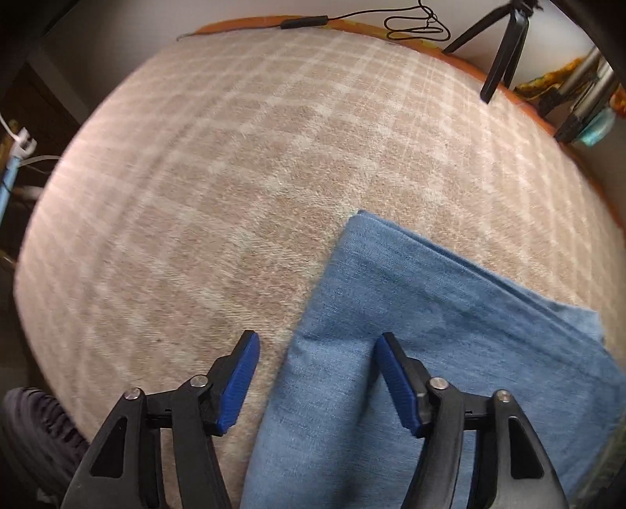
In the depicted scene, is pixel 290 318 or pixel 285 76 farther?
pixel 285 76

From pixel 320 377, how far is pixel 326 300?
1.53 inches

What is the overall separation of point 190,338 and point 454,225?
17.4 cm

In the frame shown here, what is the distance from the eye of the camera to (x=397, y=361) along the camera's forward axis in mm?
90

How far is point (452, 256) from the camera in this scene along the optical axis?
0.407 feet

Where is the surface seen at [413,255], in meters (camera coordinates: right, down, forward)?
(0.053, -0.007, 0.123)

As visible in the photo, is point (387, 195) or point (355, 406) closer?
point (355, 406)

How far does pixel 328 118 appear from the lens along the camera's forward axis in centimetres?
15.5

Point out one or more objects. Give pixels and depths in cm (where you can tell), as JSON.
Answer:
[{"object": "black cable", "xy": [313, 21]}, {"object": "pants", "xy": [449, 352], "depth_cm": 11.4}, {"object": "dark shoe", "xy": [35, 430]}, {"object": "black tripod", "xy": [504, 47]}, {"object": "beige checked blanket", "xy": [234, 176], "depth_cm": 14.2}]

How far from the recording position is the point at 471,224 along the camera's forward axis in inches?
5.39

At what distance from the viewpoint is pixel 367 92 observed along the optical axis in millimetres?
165

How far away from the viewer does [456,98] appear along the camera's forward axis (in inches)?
6.76

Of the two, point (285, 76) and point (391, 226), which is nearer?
point (391, 226)

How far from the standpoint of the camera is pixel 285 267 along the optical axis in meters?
0.129

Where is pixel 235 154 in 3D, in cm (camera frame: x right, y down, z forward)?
(-5.5, -7.8, 14.6)

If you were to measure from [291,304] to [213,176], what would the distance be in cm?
9.9

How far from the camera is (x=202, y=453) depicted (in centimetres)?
4.4

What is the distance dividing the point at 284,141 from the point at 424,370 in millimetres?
157
